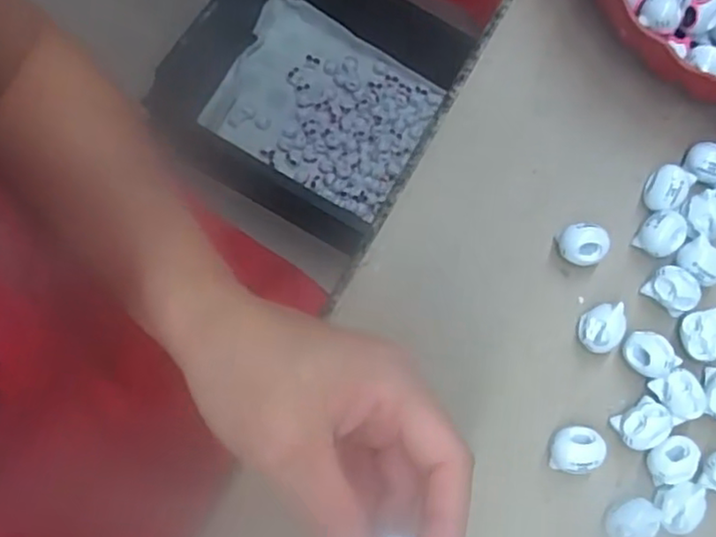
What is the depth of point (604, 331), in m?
0.328
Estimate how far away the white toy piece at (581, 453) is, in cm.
32.5
